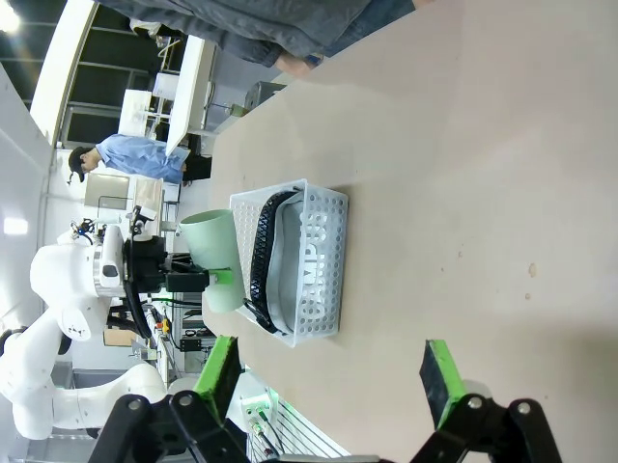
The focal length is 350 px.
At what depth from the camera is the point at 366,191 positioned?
44.0 centimetres

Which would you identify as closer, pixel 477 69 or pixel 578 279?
pixel 578 279

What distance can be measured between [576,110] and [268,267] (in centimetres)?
39.3

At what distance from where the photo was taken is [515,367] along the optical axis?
25.1 centimetres

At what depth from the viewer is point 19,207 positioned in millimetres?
3109

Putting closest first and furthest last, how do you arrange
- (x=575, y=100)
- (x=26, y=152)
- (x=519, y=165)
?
1. (x=575, y=100)
2. (x=519, y=165)
3. (x=26, y=152)

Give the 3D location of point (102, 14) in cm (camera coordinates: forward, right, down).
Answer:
(390.6, -317.6, -343.0)

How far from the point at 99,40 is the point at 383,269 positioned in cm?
569.8

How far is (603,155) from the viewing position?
196mm

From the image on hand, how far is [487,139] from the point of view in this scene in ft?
0.958

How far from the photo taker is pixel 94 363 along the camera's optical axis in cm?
427.5

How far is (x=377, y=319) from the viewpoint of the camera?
0.407m

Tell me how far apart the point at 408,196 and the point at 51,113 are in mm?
5252

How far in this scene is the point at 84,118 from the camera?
414.7 centimetres

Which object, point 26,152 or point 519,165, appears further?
point 26,152

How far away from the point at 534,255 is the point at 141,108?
401.4cm

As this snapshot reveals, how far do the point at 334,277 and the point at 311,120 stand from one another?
0.274 m

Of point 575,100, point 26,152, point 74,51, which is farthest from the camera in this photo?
point 74,51

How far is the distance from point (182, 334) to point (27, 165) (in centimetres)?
313.8

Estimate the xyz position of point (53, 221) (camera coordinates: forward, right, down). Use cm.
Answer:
(415.9, -374.7, -24.6)

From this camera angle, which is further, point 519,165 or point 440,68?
point 440,68

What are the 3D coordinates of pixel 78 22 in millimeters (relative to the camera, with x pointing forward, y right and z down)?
(3592, -3373, -3149)

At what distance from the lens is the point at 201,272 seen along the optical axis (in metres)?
0.519
